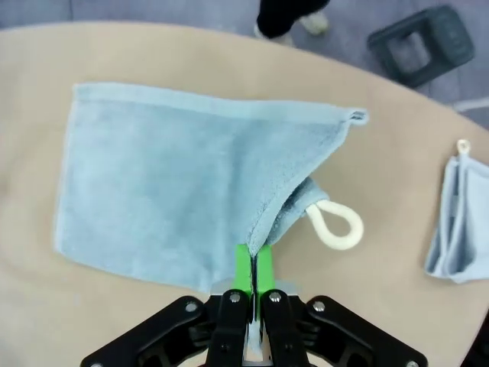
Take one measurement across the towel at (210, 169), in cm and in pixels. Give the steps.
Real size ≈ 21.0 cm
Edges: (199, 291), (218, 98)
Apparent size = √((218 - 199)² + (291 - 98)²) = 194 px
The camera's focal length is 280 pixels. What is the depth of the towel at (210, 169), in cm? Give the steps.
Depth = focal length × real size / apparent size = 280 × 21.0 / 194 = 30.3 cm
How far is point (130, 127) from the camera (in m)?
0.269
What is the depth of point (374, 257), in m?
0.312
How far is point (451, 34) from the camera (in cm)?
76.1
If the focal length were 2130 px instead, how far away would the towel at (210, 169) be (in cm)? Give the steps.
Depth = focal length × real size / apparent size = 2130 × 21.0 / 194 = 230.6 cm
